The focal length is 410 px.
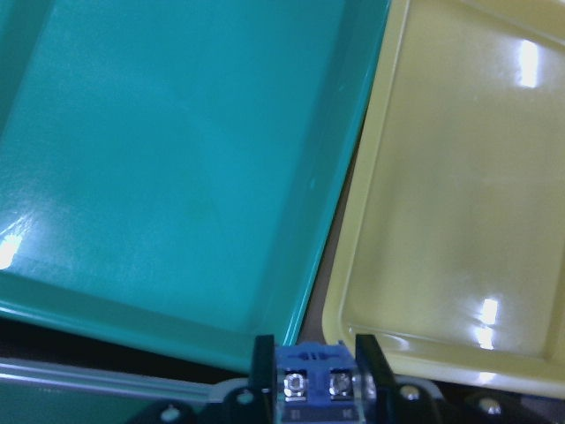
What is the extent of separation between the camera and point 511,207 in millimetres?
362

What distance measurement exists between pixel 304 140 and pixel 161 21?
13.4cm

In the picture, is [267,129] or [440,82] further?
[440,82]

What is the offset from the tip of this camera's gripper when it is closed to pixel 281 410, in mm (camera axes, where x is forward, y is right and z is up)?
(-34, -13, -3)

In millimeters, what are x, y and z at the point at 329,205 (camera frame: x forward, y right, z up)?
(299, 33, 5)

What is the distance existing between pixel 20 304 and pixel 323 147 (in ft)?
0.75

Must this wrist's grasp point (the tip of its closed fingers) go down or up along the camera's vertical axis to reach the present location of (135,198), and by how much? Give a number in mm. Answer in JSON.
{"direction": "up", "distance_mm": 67}

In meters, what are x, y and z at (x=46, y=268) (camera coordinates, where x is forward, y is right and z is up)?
(0.277, -0.161, -0.038)

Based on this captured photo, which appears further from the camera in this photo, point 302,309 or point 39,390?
point 302,309

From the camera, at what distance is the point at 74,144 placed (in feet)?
0.92

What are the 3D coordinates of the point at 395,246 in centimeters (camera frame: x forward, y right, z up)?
(33.5, 9.0, -2.8)

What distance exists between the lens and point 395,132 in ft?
1.10

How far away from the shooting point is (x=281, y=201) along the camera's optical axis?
31.3 centimetres

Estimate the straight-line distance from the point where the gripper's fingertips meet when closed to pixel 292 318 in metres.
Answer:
0.13

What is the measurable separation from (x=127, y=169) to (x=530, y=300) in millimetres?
355

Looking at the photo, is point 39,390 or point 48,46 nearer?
point 39,390

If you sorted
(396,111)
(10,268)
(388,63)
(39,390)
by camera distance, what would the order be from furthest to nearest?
(396,111), (388,63), (10,268), (39,390)

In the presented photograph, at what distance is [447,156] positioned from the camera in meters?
0.35

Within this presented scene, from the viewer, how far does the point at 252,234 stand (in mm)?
309

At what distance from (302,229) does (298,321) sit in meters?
0.07

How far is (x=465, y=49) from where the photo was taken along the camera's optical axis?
13.86 inches

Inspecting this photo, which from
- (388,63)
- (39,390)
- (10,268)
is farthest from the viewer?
(388,63)

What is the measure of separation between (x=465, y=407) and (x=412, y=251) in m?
0.24

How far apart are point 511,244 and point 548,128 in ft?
0.37

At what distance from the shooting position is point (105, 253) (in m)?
0.29

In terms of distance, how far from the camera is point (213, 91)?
30.4 cm

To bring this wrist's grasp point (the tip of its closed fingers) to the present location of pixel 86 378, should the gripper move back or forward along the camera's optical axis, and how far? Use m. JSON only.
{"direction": "forward", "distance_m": 0.070}
